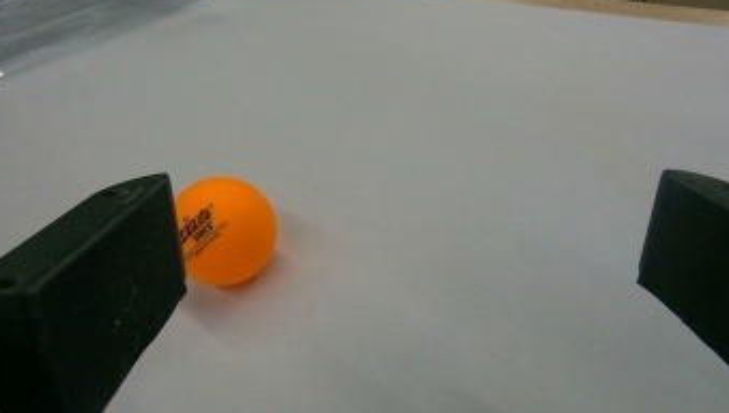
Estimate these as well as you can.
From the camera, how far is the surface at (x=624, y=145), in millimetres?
227 mm
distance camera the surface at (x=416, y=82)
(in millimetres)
295 mm
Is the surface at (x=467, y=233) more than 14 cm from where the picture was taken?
yes
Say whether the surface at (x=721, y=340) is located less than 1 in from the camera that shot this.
no
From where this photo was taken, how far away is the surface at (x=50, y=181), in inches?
9.8 in
